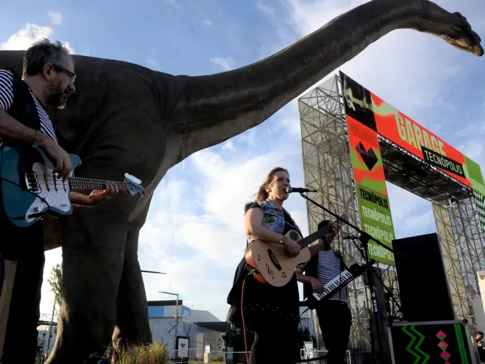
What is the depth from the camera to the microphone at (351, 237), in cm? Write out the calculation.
Opposite edges: (342, 237), (359, 238)
Actual span parallel to the image plane ≈ 15.3 cm
Apparent span = sqrt((359 - 342)^2 + (238 - 237)^2) = 17 px
Focal length ≈ 430 px
Depth = focal length * actual span / apparent span = 430 * 15.3 / 17 = 387.0 cm
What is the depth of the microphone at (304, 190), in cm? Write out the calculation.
Opposite edges: (286, 189), (317, 190)
Actual span parallel to the image plane ≈ 21.5 cm
Apparent span = sqrt((317 - 286)^2 + (190 - 189)^2) = 31 px
Depth = focal length * actual span / apparent span = 430 * 21.5 / 31 = 298.2 cm
